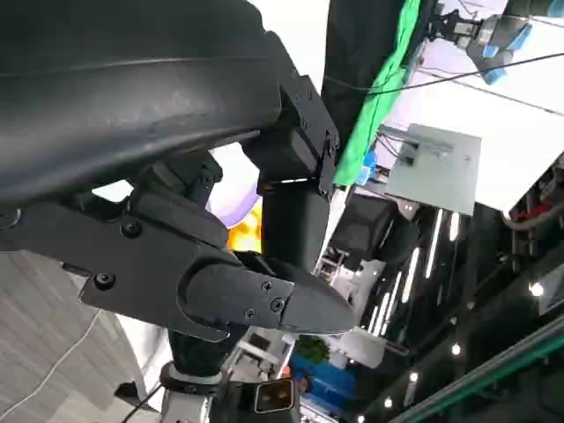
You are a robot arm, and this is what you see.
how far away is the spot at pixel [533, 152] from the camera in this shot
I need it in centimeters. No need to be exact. 205 centimeters
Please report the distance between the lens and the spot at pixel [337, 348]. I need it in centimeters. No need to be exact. 504 centimeters
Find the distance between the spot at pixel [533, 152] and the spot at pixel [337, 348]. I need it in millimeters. 3864 millimeters
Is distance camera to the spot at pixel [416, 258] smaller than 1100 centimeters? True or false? true
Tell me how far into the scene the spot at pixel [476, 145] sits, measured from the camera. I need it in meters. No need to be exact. 1.56 meters
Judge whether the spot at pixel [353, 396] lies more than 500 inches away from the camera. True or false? false
